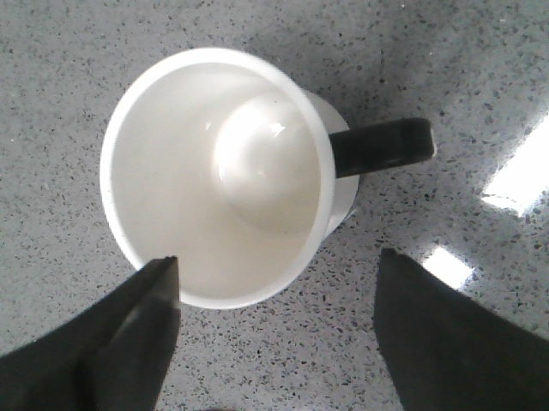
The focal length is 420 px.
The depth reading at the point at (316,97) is twenty-two centimetres.
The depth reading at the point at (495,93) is nineteen centimetres.
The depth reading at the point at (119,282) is twenty-eight centimetres.
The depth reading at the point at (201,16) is twenty-four centimetres.
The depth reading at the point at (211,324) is twenty-six centimetres.
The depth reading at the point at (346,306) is twenty-three centimetres.
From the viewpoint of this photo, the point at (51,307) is thirty centimetres away.
